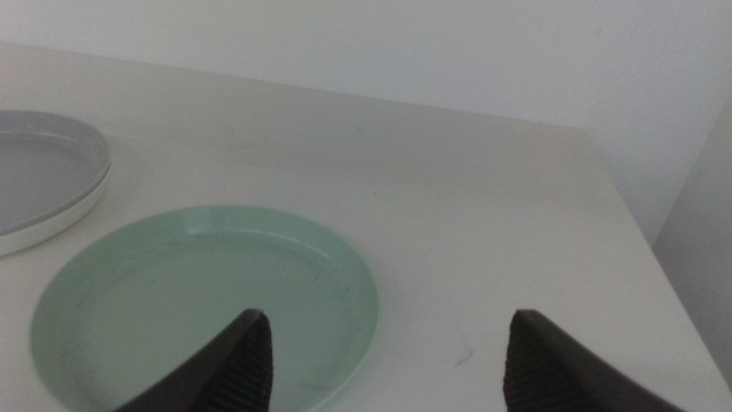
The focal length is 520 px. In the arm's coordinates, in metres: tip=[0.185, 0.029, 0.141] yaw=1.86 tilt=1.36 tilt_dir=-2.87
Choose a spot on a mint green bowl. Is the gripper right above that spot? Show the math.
Mint green bowl: at (196, 303)
Going straight down, the gripper lands: below the image
Error right in the image ≈ -0.097 m
Error up in the image ≈ 0.152 m
Image right, in the arm's axes = (cos(yaw), sin(yaw)) = (cos(1.86), sin(1.86)) = (-0.285, 0.958)
Image up, in the arm's axes = (-sin(yaw), cos(yaw)) = (-0.958, -0.285)
Move = error right * image right + error up * image up = -0.097 * (-0.285, 0.958) + 0.152 * (-0.958, -0.285) = (-0.118, -0.136) m
Target = tip + move = (0.185, 0.029) + (-0.118, -0.136) = (0.067, -0.107) m
Length of the move = sqrt((-0.118)^2 + (-0.136)^2) = 0.180 m
Lined up (within 0.02 m)? 0.180 >= 0.02, so no
